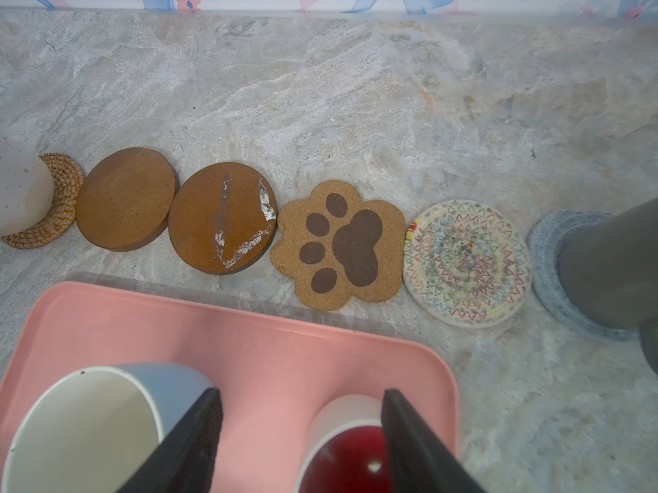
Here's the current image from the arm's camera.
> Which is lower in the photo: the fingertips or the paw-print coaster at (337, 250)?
The fingertips.
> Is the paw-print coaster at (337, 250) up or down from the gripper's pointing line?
Down.
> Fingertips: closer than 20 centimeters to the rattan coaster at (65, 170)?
Nope.
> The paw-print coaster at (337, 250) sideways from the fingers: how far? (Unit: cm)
Right by 2.9 centimeters.
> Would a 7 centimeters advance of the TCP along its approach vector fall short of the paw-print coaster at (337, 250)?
Yep.
